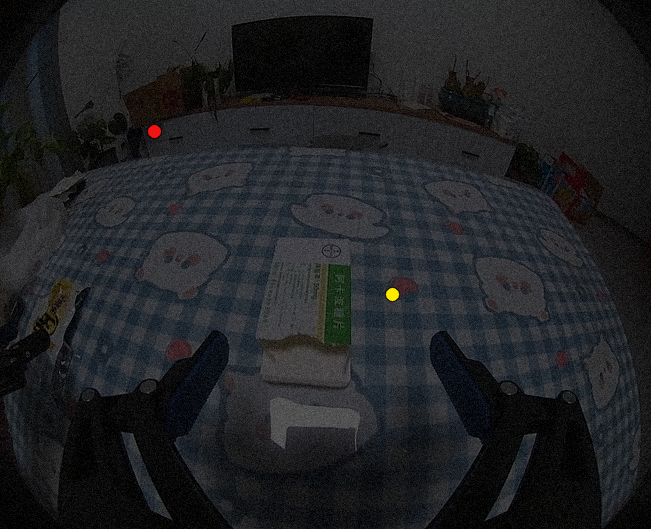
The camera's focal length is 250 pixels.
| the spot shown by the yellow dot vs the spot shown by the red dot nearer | spot shown by the yellow dot |
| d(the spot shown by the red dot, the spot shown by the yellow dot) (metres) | 1.694 |
